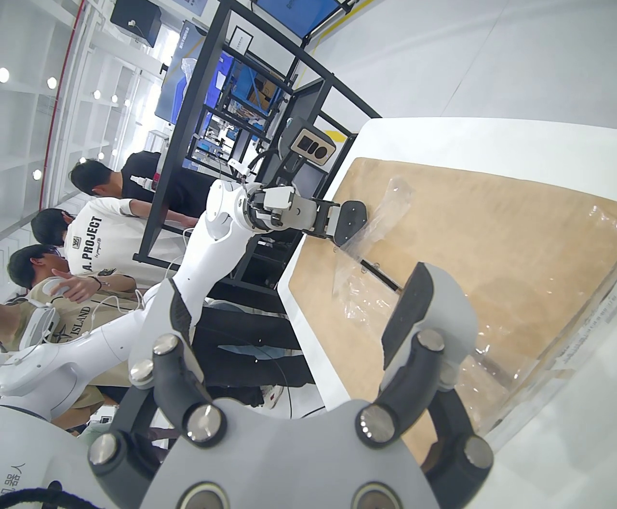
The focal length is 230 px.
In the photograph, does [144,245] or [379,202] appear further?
[144,245]

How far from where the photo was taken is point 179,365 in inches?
2.85

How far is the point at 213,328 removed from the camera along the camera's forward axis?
3.089 feet

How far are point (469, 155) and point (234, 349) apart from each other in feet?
3.361

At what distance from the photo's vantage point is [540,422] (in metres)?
0.217

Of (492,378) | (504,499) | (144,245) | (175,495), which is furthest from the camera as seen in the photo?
(144,245)

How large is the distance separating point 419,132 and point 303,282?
405mm

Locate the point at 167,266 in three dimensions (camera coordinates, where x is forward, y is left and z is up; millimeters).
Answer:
(873, 500, -35)

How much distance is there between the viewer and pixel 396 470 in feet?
0.168

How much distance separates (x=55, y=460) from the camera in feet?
0.943

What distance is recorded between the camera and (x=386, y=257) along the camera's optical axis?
24.2cm

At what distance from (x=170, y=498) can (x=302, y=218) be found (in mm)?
273

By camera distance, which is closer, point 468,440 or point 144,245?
point 468,440

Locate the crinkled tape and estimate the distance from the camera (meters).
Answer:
[395, 192], 0.262 meters

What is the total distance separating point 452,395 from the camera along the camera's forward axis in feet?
0.250

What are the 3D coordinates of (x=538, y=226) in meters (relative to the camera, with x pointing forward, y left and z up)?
(0.143, -0.159, 0.021)

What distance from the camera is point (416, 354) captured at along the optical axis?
0.069 metres

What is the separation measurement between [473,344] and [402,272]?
152 millimetres
